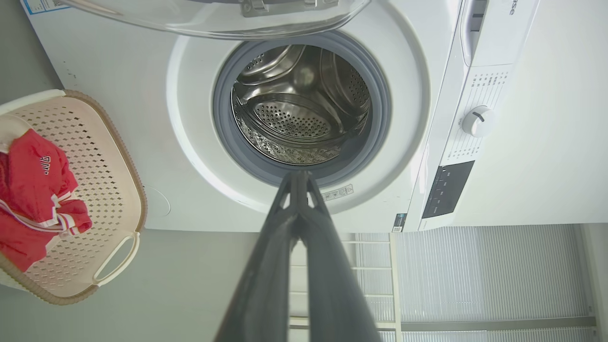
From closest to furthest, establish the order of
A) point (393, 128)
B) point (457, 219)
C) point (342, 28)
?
point (342, 28), point (393, 128), point (457, 219)

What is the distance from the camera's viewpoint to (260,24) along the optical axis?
14.87 inches

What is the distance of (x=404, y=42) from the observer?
0.376m

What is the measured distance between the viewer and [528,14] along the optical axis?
0.340m

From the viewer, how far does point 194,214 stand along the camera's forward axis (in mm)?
608

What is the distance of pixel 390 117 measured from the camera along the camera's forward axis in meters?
0.450

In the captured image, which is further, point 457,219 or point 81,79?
point 457,219

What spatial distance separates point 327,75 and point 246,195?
33.7 cm

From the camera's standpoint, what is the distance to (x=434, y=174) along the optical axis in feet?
1.655

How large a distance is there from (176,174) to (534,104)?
767 millimetres

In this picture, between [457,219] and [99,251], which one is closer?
[99,251]

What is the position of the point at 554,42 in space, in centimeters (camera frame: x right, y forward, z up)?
(43.5, 36.8, 21.1)

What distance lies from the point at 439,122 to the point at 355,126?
15.6 cm

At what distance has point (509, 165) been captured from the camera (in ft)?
1.709

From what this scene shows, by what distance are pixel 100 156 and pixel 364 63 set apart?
0.528 meters

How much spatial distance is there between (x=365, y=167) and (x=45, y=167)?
1.974 ft

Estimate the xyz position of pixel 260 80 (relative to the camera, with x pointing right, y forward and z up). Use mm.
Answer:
(-82, 463, 167)

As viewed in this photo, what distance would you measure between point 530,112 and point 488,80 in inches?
5.68

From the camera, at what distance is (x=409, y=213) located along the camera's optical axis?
567 millimetres

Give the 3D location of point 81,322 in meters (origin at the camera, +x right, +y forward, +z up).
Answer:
(-0.492, 0.488, -0.351)

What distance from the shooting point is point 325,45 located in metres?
0.388

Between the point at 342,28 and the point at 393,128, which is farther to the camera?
the point at 393,128

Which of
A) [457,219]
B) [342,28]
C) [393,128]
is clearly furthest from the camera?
[457,219]
